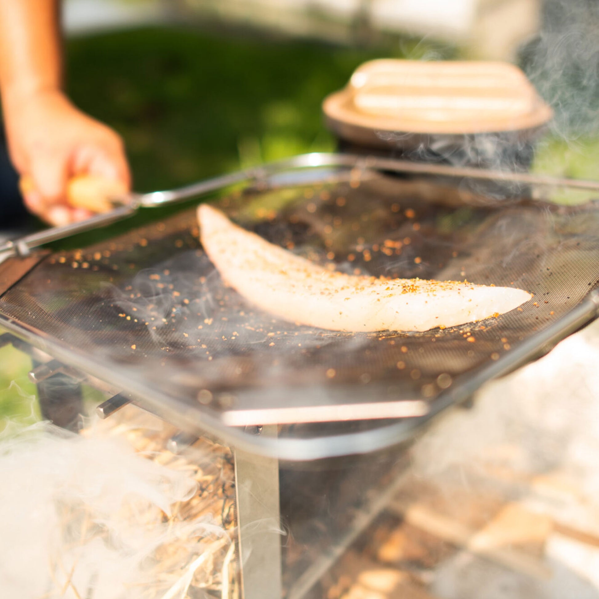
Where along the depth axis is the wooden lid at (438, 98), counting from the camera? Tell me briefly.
Roughly 583 millimetres from the viewpoint.
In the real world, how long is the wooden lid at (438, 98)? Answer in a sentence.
My estimate is 150 millimetres.
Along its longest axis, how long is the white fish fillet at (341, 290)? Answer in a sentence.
It's 159 millimetres long.
